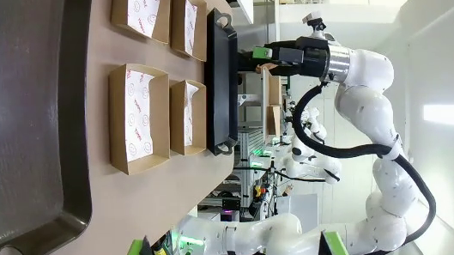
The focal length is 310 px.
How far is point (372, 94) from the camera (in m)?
0.646
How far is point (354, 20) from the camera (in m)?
4.067
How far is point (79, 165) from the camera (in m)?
0.300
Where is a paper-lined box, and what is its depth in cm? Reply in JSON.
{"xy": [139, 87], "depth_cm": 45.7}
